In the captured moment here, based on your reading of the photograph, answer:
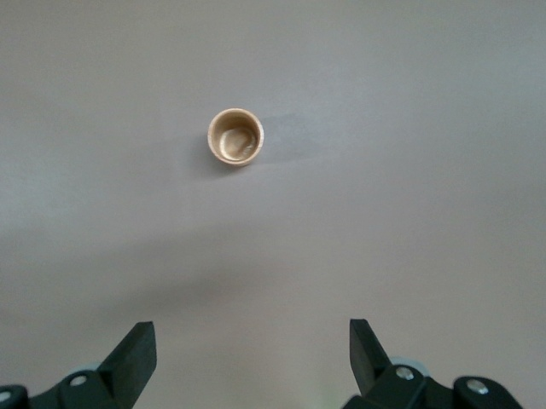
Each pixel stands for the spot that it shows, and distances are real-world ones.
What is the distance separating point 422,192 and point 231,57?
44.0 centimetres

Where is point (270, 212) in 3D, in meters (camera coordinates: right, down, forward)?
(-0.008, 0.013, 0.623)

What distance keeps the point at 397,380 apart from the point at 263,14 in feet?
2.052

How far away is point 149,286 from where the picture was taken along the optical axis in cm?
62.1

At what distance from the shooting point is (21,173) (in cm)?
58.1

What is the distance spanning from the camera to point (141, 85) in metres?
0.580

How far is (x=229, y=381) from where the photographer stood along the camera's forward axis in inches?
25.77

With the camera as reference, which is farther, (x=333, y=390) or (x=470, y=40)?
(x=333, y=390)

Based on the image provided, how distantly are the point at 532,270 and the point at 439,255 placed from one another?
0.683 ft

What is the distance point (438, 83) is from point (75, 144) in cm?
67.5

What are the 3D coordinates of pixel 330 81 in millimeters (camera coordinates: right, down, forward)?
(102, -229, 604)

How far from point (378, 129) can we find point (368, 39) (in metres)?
0.163

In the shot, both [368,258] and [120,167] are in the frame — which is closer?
[120,167]

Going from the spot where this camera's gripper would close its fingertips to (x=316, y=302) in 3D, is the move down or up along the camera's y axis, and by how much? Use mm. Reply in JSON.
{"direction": "down", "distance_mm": 132}

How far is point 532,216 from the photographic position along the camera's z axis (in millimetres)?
665

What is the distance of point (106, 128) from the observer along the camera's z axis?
58.4 centimetres

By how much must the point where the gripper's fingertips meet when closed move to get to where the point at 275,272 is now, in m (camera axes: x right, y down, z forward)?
(0.011, 0.068, 0.473)

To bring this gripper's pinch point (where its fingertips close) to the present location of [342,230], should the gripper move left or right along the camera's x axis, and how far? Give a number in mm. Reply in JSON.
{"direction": "right", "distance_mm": 141}

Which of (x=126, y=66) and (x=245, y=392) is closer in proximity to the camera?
(x=126, y=66)

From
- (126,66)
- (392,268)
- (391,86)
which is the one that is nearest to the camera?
(126,66)

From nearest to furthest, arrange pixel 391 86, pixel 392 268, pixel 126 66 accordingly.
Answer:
pixel 126 66 < pixel 391 86 < pixel 392 268

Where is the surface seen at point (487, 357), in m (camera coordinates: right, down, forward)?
(0.450, 0.322, 0.693)

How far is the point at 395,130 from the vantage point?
623mm

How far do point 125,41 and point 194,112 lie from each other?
16.6 cm

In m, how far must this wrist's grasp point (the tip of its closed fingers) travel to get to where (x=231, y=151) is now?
0.457

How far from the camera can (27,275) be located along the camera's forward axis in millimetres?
601

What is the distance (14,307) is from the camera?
606 mm
